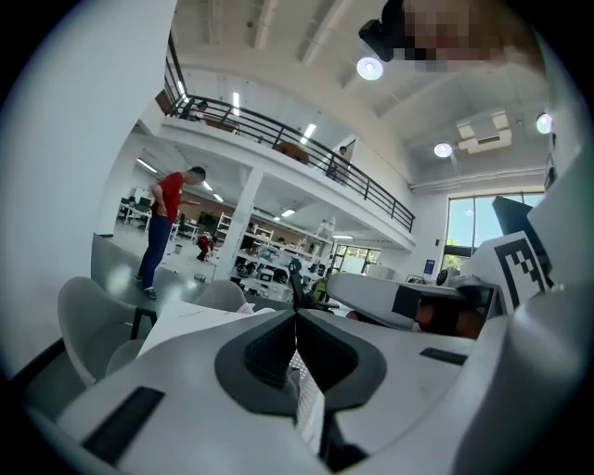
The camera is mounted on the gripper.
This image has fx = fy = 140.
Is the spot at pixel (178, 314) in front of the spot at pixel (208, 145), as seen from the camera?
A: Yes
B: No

A

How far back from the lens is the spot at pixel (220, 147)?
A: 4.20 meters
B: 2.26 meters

B

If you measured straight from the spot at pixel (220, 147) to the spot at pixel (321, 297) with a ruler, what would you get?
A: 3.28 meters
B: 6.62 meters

A

